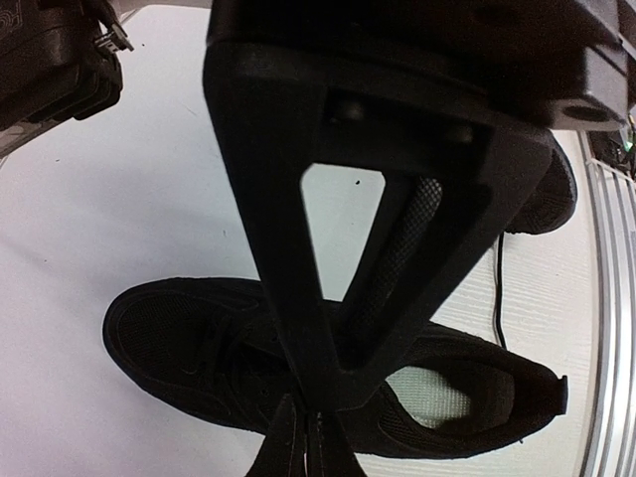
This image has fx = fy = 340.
How far must the end effector move forward until its tips are level with the shoe near (195, 340), in meters?
Answer:
In the pointing direction, the distance still to close between the jaws and the shoe near (195, 340) is 0.064 metres.
Can you confirm the shoe near (195, 340) lies to the right of the end effector? Return a boolean.
Answer:
False
